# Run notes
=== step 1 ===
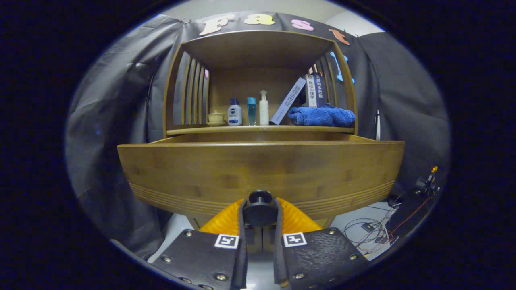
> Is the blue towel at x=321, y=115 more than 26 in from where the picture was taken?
Nope
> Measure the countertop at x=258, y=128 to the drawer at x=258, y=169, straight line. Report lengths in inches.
6.9
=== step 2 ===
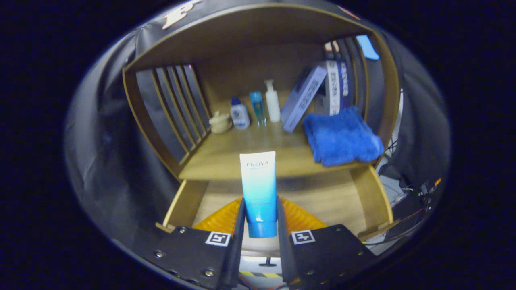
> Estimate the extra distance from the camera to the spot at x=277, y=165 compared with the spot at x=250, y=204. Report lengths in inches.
7.2
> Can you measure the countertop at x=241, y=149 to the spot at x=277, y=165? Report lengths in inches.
5.2
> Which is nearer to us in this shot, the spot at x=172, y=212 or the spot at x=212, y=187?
spot at x=172, y=212
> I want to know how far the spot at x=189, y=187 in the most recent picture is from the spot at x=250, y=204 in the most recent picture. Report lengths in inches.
11.5
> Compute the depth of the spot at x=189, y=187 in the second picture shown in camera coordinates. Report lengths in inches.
13.0
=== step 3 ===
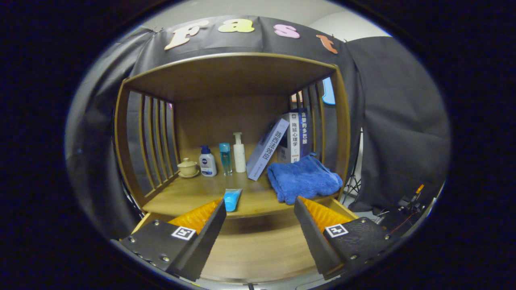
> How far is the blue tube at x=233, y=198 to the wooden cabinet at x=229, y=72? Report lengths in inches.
14.7
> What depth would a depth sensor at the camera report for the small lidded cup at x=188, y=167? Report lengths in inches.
17.8
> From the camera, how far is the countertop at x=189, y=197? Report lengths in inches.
12.7
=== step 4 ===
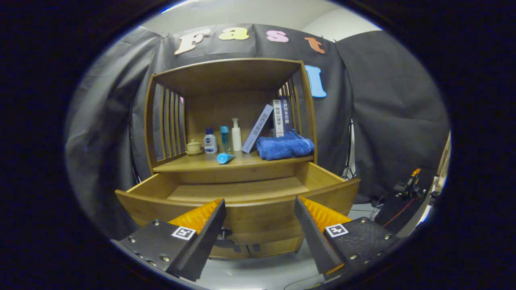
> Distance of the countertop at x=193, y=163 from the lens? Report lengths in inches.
16.6
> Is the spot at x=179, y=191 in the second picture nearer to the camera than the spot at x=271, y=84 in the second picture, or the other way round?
spot at x=179, y=191 in the second picture
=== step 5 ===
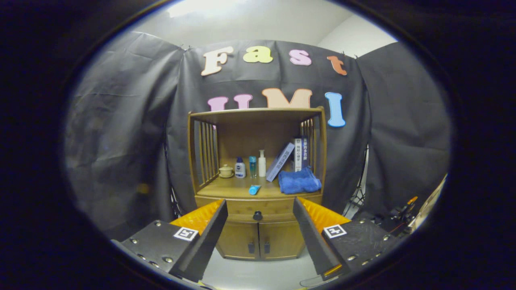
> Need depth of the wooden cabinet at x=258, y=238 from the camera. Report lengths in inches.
20.6
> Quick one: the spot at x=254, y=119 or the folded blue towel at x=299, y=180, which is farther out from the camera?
spot at x=254, y=119
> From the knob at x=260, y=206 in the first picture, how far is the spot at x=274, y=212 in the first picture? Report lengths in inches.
0.7
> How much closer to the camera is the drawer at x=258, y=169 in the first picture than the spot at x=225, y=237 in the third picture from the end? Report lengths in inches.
5.3
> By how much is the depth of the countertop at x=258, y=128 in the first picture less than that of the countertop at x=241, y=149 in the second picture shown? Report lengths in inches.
3.0
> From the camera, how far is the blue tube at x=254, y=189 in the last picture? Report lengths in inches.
21.1
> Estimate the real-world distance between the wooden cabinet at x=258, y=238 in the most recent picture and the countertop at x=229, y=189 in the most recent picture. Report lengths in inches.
13.1
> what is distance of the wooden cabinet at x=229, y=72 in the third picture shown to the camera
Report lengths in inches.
11.4
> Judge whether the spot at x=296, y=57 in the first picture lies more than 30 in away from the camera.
Nope
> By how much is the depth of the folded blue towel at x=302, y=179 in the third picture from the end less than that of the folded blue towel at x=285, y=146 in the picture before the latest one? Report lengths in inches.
3.1
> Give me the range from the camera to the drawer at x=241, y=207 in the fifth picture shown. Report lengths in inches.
19.7
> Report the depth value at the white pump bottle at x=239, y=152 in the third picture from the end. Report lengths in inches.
20.7
